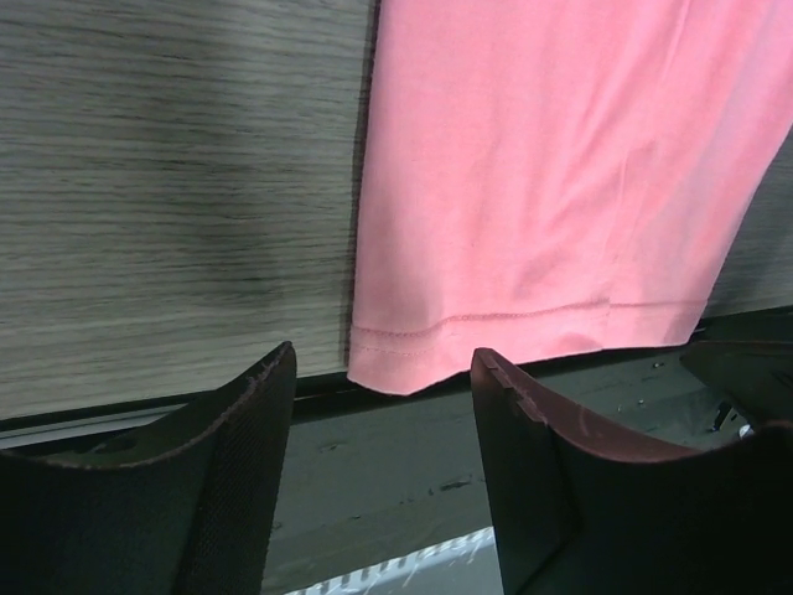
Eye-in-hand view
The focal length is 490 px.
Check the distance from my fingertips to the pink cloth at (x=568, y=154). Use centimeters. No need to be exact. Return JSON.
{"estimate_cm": 10}
